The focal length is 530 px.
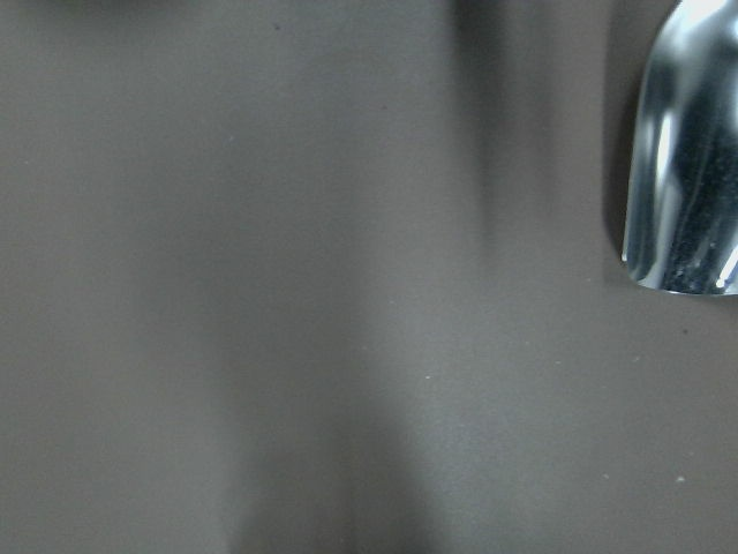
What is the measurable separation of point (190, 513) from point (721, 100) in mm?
337

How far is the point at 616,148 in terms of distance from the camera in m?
0.26

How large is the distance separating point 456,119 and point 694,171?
0.11 meters

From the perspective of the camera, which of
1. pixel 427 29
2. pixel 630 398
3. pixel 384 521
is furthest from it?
pixel 384 521

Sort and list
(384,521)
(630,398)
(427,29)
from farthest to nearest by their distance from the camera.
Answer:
1. (384,521)
2. (630,398)
3. (427,29)

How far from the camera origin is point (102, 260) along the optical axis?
283 mm

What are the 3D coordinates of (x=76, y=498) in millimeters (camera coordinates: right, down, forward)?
(-169, 128, 306)

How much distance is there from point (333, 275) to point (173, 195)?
92 millimetres

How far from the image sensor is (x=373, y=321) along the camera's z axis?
279 millimetres

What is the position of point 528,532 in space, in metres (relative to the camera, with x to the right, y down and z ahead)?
(0.086, 0.141, 0.291)

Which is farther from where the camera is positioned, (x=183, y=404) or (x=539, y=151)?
(x=183, y=404)

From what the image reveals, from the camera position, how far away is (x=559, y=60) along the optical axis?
0.831ft

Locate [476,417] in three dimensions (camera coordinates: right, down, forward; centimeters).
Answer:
(5.6, 7.5, 28.3)

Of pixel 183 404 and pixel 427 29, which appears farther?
pixel 183 404

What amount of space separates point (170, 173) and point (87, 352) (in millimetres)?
110

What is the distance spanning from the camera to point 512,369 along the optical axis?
0.28m

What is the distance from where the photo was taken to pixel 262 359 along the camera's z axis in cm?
28.6

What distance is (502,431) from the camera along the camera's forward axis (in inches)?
11.14

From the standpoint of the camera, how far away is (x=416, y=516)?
29.4 centimetres

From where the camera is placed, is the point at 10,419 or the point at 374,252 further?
the point at 10,419

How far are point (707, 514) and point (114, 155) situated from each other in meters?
0.36

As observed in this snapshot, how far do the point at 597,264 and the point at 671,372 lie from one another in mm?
68

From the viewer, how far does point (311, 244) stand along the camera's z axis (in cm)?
27.4
